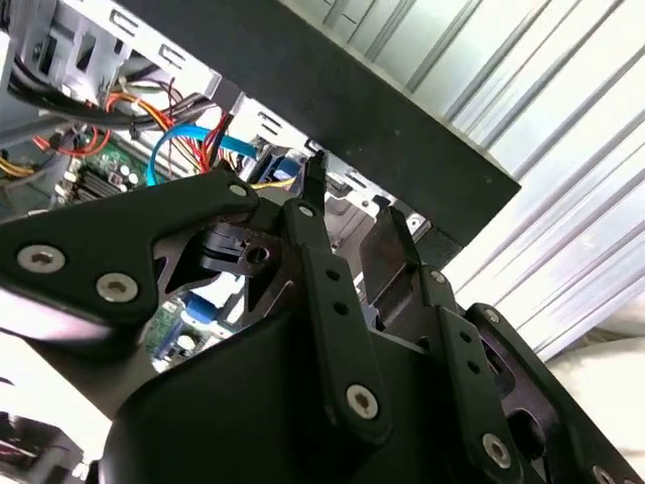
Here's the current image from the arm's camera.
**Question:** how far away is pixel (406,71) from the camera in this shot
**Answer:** About 31.0 centimeters.

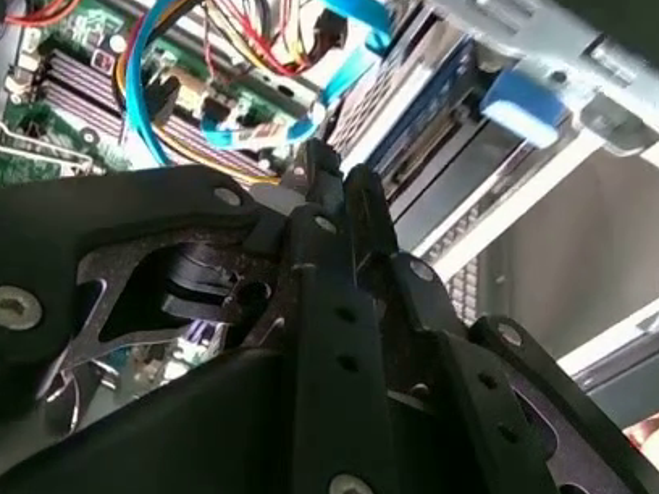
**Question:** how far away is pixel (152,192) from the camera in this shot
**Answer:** About 10.1 centimeters.

